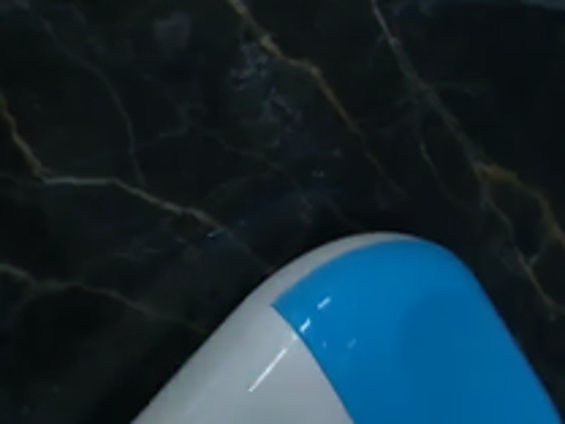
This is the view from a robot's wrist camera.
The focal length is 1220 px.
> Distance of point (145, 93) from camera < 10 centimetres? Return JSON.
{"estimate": false}
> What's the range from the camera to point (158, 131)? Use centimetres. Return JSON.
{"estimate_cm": 24.0}
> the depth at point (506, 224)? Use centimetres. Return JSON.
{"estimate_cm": 32.7}
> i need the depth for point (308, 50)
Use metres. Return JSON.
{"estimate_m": 0.255}
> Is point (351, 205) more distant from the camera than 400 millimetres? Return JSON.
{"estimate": false}
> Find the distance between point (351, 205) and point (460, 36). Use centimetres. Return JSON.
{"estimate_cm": 4.6}
